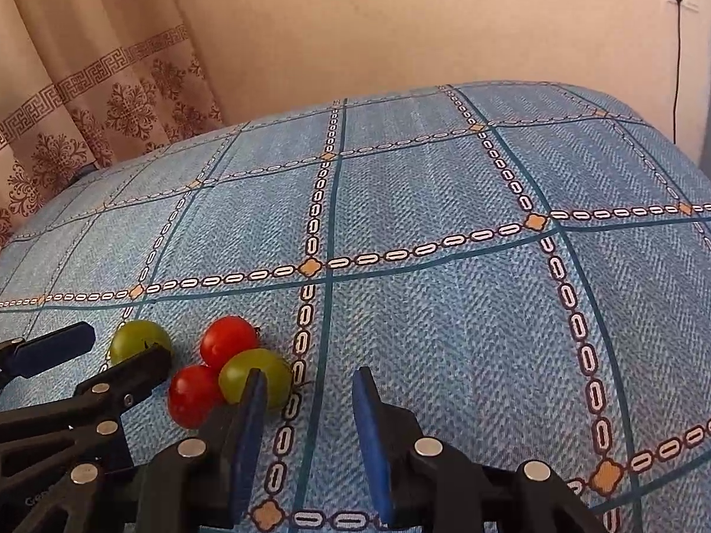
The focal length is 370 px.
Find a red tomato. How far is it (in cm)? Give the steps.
Location: (231, 334)
Opposite edges: (200, 355), (251, 325)
Size in the image = √((251 - 200)² + (355 - 325)²) = 59 px
True size ≈ 2.7 cm
Depth = focal length × true size / size in the image = 370 × 2.7 / 59 = 16.9 cm
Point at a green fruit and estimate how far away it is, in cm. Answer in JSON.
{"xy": [139, 334], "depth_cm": 16.5}
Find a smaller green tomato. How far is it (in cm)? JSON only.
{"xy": [234, 375], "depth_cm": 13.4}
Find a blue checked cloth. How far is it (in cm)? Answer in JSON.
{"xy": [536, 278], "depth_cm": 14.4}
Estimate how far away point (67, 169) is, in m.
0.543
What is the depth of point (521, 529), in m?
0.053
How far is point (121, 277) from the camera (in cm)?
25.1
